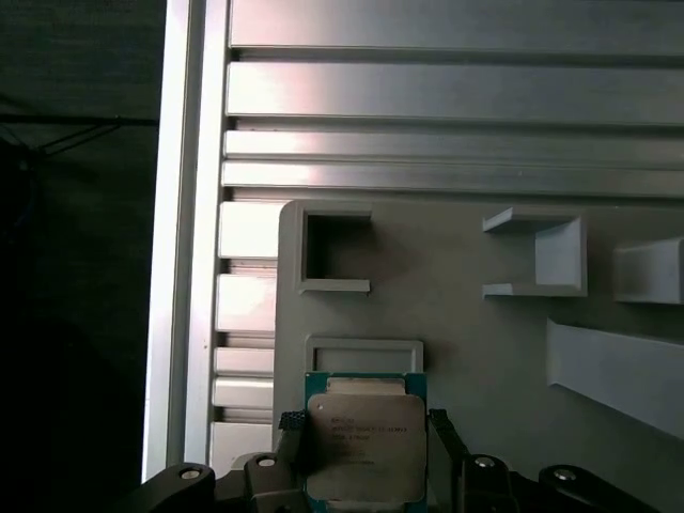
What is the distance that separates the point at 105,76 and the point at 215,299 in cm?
118.6

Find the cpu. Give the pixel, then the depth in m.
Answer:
(366, 442), 0.149 m

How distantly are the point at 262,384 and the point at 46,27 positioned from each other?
1.393m

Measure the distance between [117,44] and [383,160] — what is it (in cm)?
122.5

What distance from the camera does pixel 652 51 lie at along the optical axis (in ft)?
0.760

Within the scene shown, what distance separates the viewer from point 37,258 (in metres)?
1.088

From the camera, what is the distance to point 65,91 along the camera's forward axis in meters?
1.137

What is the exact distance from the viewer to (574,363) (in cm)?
19.6

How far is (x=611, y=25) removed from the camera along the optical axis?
0.764 feet

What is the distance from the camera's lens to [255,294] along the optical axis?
230 mm

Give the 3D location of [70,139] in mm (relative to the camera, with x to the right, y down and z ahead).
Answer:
(-647, -291, 1006)

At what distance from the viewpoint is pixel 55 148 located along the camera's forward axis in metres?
1.007

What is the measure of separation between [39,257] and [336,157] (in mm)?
1156

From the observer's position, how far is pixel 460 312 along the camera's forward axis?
22.0 cm

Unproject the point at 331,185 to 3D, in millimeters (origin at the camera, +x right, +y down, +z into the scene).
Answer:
(-4, -41, 233)

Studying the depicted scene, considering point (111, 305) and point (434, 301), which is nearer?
point (434, 301)

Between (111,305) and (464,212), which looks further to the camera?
(111,305)
